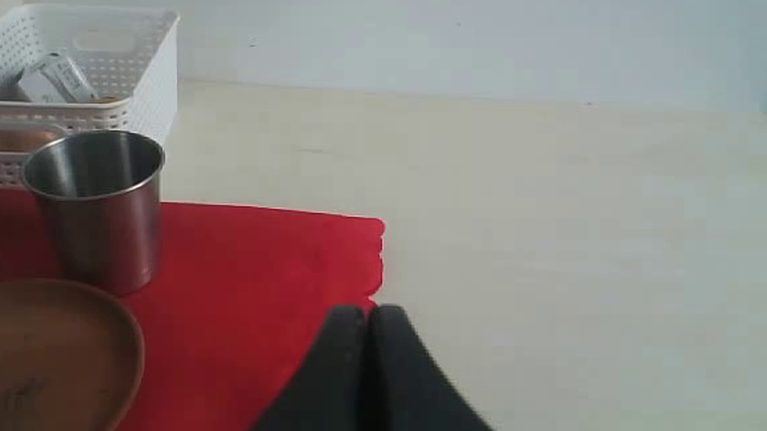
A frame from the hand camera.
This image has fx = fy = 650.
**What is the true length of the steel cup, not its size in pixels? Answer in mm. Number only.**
93

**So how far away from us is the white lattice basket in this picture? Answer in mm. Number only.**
502

